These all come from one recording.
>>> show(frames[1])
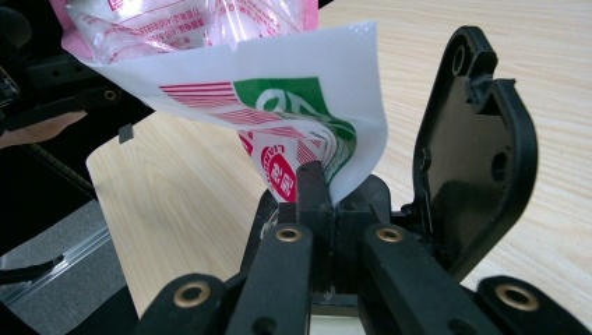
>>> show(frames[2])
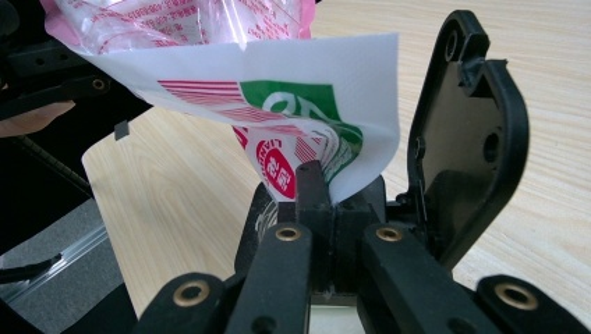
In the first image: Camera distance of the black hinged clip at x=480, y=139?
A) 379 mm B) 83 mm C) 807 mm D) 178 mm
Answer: B)
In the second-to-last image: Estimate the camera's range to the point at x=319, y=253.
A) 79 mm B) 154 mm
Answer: A)
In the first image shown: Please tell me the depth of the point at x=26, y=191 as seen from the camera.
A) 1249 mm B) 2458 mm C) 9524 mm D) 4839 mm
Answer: A)
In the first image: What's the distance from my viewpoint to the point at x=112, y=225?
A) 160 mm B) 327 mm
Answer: B)
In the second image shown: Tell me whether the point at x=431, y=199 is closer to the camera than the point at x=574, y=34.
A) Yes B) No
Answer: A)
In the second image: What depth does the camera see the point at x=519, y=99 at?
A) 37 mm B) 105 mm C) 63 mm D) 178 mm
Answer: C)
